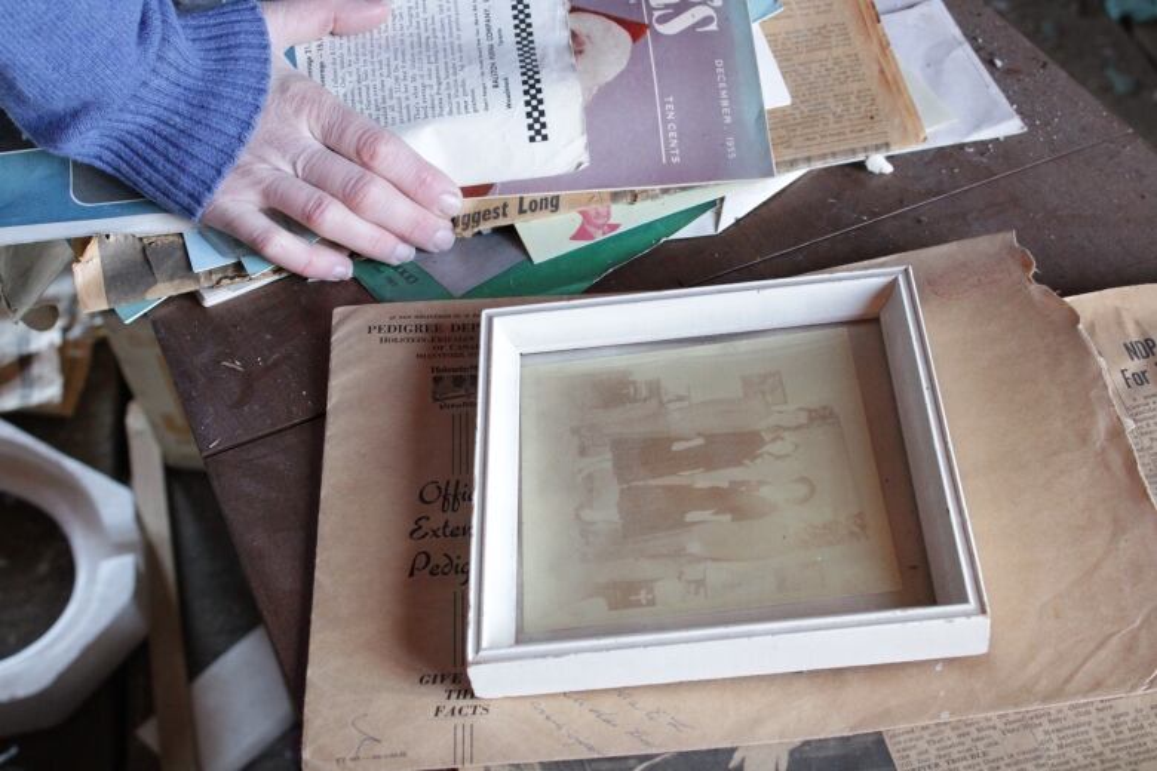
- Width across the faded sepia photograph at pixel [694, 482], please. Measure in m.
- 0.167 metres.
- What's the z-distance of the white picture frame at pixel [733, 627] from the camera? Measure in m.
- 0.658 metres.
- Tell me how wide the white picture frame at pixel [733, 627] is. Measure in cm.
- 21.8 centimetres.
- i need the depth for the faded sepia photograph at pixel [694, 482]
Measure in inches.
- 28.4 inches.
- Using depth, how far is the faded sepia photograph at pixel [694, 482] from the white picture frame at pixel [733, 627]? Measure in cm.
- 8.6 centimetres.
